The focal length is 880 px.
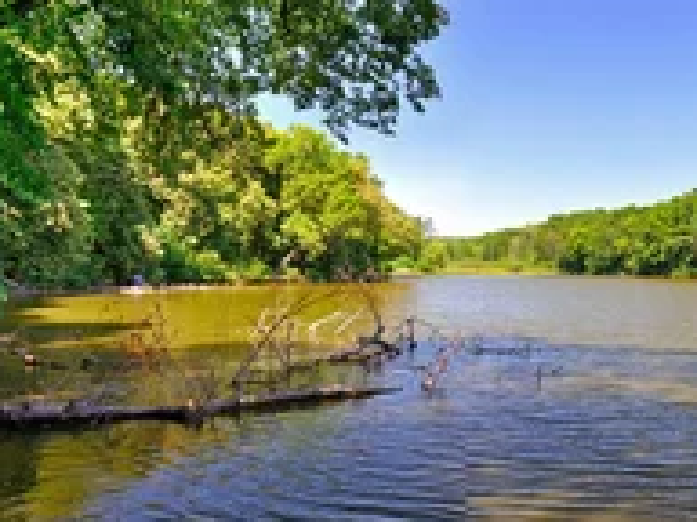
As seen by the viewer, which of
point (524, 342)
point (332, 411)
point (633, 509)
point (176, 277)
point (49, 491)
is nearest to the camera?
point (633, 509)

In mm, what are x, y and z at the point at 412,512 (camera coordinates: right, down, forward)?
(751, 2791, 9797)

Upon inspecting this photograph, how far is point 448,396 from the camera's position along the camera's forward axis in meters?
17.6

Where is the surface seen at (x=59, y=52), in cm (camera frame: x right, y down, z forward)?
(-303, -233, 1139)

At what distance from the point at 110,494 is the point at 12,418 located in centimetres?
447

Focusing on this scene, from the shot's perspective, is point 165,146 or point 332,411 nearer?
point 165,146

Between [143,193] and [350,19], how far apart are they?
45.0 metres

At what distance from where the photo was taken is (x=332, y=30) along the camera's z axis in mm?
10410

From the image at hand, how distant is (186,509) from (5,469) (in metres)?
3.13

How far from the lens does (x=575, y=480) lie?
35.6 ft

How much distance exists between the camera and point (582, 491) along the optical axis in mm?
10305

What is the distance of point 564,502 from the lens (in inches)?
390

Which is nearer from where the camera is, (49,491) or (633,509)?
(633,509)

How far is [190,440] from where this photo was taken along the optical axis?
14.1 m

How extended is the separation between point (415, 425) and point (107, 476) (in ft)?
15.9

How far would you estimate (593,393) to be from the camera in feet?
58.0

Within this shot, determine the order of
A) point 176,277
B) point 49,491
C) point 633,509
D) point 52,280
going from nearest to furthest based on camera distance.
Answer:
point 633,509, point 49,491, point 52,280, point 176,277

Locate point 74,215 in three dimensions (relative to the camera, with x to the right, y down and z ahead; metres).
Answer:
(-9.74, -1.62, 38.02)

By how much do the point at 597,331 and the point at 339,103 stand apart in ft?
77.9

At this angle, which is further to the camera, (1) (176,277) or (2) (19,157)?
(1) (176,277)

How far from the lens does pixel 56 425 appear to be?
1501 centimetres

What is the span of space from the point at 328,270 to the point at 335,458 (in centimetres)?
6383

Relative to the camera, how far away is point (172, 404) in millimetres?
15825
